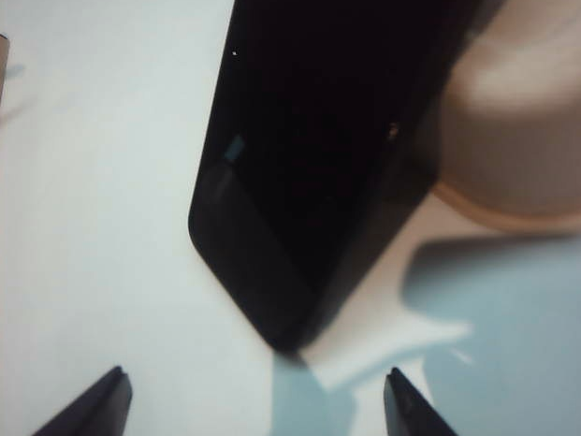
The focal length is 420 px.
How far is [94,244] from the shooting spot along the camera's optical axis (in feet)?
0.819

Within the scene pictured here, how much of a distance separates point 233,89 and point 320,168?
0.050 meters

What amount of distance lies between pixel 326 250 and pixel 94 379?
0.167 m

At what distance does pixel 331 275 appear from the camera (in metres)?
0.124

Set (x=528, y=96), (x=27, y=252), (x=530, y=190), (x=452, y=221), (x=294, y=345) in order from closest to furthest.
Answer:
(x=528, y=96), (x=530, y=190), (x=452, y=221), (x=294, y=345), (x=27, y=252)

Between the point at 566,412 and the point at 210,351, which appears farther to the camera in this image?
the point at 210,351

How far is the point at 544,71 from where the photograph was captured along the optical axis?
0.314 feet

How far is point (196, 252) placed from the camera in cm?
20.6

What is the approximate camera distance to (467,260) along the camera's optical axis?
0.139 meters

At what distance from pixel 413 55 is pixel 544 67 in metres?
0.029

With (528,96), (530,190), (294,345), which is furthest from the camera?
(294,345)

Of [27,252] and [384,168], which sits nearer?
[384,168]

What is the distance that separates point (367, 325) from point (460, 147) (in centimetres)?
6.9

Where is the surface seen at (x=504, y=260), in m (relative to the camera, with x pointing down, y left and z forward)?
(0.013, -0.067, 0.133)

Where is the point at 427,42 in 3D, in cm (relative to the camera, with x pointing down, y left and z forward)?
(-4.0, -3.1, 9.8)

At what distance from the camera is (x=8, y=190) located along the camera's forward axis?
0.320 metres

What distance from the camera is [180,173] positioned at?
8.87 inches

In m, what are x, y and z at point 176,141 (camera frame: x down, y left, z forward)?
(-0.042, 0.062, 0.233)

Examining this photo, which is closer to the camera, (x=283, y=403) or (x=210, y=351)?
(x=283, y=403)

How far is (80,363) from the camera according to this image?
0.231m

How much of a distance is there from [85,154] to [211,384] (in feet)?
0.578

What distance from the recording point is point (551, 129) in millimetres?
100

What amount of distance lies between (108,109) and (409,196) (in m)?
0.209
